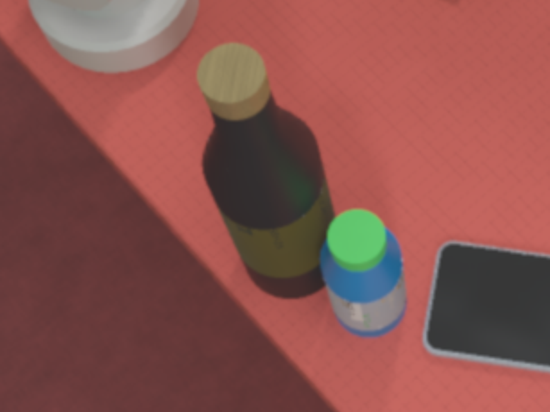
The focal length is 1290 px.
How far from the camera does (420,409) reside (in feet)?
2.448

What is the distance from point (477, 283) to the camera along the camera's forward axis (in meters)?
0.761

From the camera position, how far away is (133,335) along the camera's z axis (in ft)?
5.608

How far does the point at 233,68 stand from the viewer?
0.582 meters

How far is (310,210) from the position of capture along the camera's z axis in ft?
2.228
